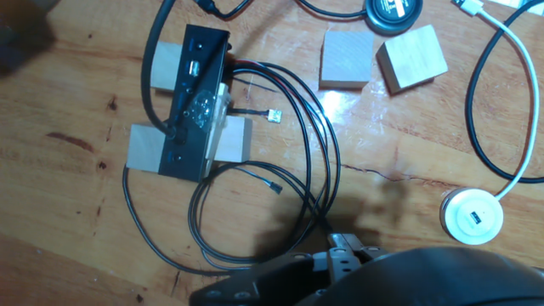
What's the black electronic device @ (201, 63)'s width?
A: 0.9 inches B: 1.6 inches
B
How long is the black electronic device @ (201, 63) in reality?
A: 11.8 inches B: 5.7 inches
B
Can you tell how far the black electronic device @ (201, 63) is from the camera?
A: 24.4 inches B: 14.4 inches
B
